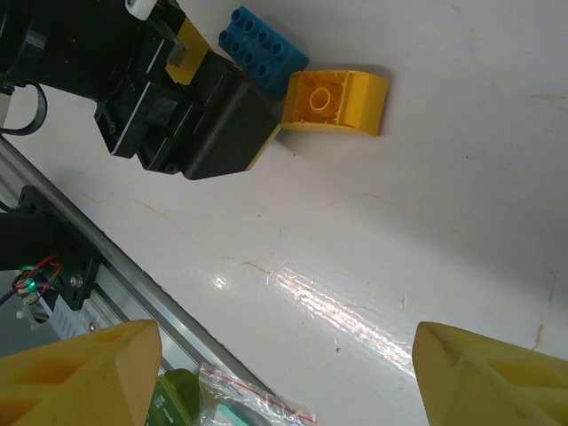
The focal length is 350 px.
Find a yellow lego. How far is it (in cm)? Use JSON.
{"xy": [326, 101], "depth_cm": 20.4}
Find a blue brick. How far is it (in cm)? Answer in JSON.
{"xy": [255, 46], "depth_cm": 23.1}
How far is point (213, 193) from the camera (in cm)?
27.1
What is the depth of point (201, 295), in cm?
27.2
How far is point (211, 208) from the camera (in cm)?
27.2
